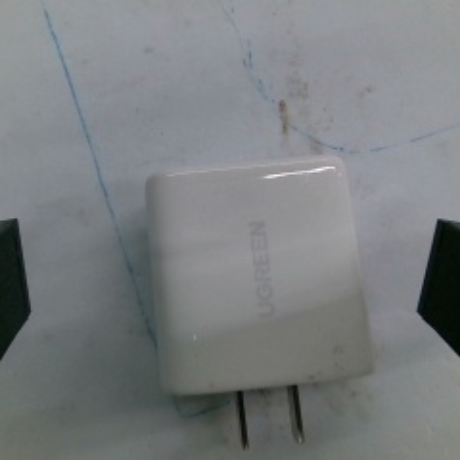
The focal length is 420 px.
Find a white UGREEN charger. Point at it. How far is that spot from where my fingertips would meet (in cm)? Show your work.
Where the fingertips would meet: pixel (223, 237), depth ≈ 11.2 cm
White UGREEN charger: pixel (255, 275), depth ≈ 9.1 cm
Ahead = object depth - fingertip depth = 9.1 - 11.2 = -2.1 cm
Right of the fingertips ≈ 0.5 cm
Down from the fingertips ≈ 0.8 cm
Total distance = √(ahead² + right² + down²) = √((-2.1)² + 0.5² + 0.8²) = 2.3 cm
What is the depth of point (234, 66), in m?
0.127
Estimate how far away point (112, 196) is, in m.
0.121
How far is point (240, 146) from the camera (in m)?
0.123
